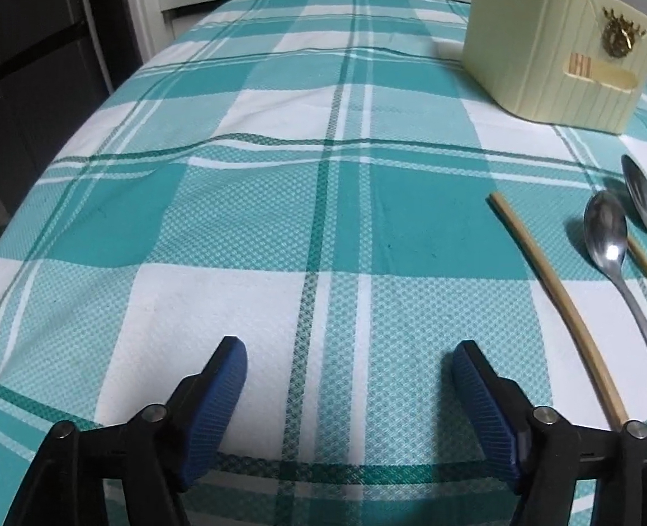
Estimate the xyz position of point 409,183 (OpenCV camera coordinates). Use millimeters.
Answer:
(45, -42, 176)

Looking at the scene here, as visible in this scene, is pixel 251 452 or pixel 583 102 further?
pixel 583 102

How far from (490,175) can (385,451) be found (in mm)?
159

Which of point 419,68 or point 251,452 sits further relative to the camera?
point 419,68

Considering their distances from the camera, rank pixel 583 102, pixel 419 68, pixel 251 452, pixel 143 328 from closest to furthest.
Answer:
1. pixel 251 452
2. pixel 143 328
3. pixel 583 102
4. pixel 419 68

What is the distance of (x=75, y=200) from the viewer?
18.2 centimetres

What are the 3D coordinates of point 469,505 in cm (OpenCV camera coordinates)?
(4.6, 8.0, 8.6)

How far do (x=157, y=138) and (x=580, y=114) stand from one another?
335mm

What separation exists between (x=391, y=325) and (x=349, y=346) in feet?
0.06

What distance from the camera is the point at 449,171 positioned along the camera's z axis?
18.2 cm

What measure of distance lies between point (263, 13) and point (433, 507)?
59.6cm

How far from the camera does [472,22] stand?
24.0 centimetres

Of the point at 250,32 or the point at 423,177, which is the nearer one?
the point at 423,177

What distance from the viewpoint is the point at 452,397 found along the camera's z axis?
4.33 inches

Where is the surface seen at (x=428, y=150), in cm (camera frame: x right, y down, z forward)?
(6.2, -6.8, 19.3)

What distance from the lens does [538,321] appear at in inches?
4.89

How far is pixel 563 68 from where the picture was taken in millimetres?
179

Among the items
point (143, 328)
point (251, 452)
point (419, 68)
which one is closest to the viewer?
point (251, 452)

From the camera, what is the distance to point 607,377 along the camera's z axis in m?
0.10

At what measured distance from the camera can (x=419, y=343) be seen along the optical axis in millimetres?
123

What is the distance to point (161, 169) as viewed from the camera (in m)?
0.19

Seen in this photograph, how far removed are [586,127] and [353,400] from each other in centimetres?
29.5
